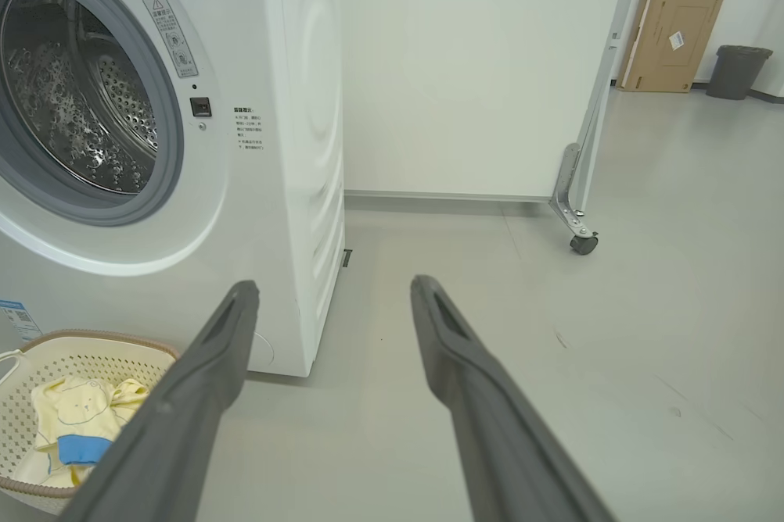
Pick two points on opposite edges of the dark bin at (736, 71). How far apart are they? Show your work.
Actual span: about 25.7 cm
Edges: (715, 65), (757, 77)
Apparent span = sqrt((757 - 715)^2 + (77 - 65)^2) = 44 px
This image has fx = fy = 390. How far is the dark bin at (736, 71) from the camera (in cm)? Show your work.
Depth = focal length * actual span / apparent span = 390 * 25.7 / 44 = 227.8 cm
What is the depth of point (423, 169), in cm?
108.5
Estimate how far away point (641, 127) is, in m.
1.775
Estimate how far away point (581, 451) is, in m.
0.547
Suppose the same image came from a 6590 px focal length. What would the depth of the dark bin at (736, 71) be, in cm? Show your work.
Depth = focal length * actual span / apparent span = 6590 * 25.7 / 44 = 3849.2 cm
